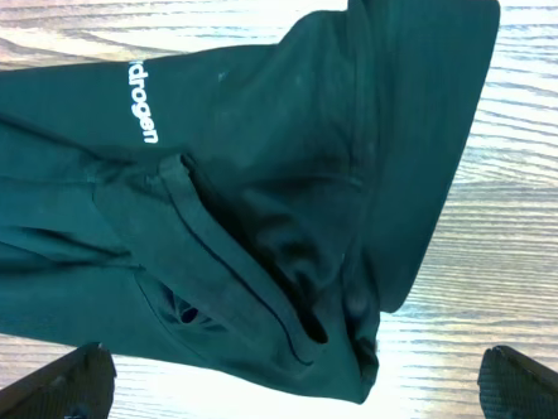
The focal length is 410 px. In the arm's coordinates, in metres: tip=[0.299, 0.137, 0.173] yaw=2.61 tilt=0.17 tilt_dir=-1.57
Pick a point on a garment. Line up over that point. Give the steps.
Garment: at (171, 207)
Going straight down, the gripper lands at: (321, 197)
Offset right in the image ≈ -0.095 m
Offset up in the image ≈ -0.007 m
Image right, in the arm's axes = (cos(yaw), sin(yaw)) = (cos(2.61), sin(2.61)) = (-0.862, 0.507)
Image up, in the arm's axes = (-sin(yaw), cos(yaw)) = (-0.507, -0.862)
Move = offset right × image right + offset up × image up = -0.095 × (-0.862, 0.507) + (-0.007) × (-0.507, -0.862) = (0.085, -0.042) m
Target = tip + move = (0.299, 0.137) + (0.085, -0.042) = (0.384, 0.095) m
Distance to move = √(0.085² + (-0.042)²) = 0.095 m
Already lined up (within 0.02 m)? 0.095 ≥ 0.02, so no
